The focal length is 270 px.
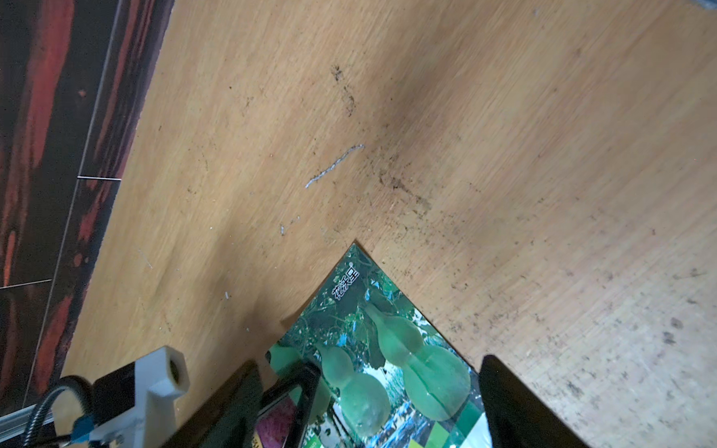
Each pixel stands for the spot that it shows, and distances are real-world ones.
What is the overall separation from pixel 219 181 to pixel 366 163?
7.52 inches

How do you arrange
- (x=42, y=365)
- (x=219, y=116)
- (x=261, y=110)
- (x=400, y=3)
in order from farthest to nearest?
(x=42, y=365)
(x=219, y=116)
(x=261, y=110)
(x=400, y=3)

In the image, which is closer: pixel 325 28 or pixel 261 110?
pixel 325 28

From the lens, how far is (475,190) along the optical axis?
16.4cm

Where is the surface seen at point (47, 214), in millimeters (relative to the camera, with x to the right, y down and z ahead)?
(-505, -15, 450)

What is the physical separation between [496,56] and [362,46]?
0.10 meters

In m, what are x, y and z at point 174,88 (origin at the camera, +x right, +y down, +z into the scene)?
(-0.245, -0.168, 0.361)

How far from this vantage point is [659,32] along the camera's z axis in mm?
122

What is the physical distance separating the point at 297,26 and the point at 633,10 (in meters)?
0.23

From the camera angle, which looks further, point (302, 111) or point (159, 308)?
point (159, 308)

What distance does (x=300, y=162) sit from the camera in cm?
23.9

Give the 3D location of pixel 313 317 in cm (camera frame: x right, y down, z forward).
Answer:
(-3.8, 7.4, 23.4)

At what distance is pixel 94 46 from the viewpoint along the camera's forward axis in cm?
36.0

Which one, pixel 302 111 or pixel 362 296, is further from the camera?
pixel 302 111

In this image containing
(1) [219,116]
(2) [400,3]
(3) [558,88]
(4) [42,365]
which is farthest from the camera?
(4) [42,365]

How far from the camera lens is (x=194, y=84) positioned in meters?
0.33

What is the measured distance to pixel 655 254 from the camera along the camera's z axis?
0.12 m

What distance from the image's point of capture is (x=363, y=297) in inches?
8.14

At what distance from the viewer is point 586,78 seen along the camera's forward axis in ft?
0.45

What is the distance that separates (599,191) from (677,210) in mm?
29

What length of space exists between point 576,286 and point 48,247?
739mm

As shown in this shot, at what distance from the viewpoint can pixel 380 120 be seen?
0.20 metres

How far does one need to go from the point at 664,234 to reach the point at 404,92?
0.510ft
